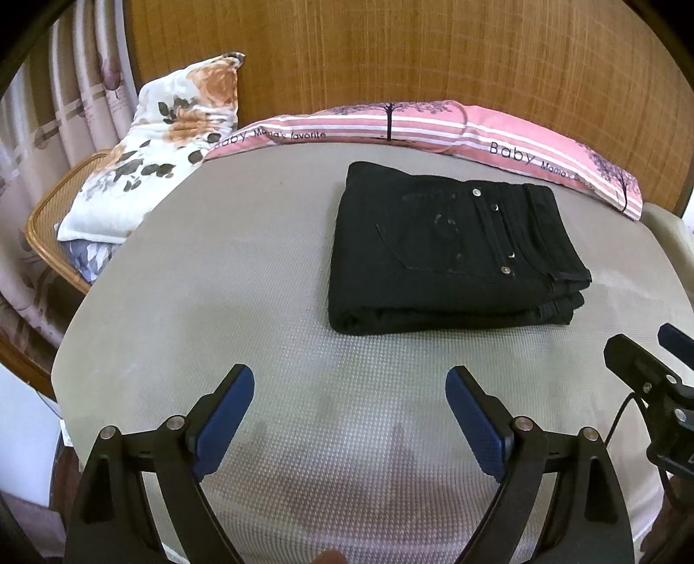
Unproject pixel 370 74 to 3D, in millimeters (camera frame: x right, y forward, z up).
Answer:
(53, 477, 517)

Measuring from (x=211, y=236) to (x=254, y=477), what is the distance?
27.4 centimetres

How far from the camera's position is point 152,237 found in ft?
1.032

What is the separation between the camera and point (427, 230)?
0.837ft

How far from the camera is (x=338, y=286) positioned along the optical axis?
0.206 m

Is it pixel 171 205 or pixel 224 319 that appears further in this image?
pixel 171 205

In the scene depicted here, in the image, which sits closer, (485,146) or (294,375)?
(294,375)

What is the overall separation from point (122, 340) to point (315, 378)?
0.212m

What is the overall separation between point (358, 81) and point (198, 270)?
57.1 cm

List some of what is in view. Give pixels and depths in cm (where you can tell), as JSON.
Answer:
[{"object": "rattan chair", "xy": [48, 230]}, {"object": "floral pillow", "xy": [165, 148], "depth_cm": 48.7}, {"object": "pink striped pillow", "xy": [434, 126], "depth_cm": 39.5}, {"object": "grey mattress", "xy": [217, 304], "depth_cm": 23.1}]

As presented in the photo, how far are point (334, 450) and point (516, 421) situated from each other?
125 mm

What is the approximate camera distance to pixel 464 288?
205mm

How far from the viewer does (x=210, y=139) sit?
1.750 ft

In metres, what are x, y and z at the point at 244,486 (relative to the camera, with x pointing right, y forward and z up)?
(-0.069, 0.133, -0.129)

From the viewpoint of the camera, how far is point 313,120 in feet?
1.439

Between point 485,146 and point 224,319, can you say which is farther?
point 485,146

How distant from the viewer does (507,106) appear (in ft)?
1.429

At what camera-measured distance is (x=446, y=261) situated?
0.233m
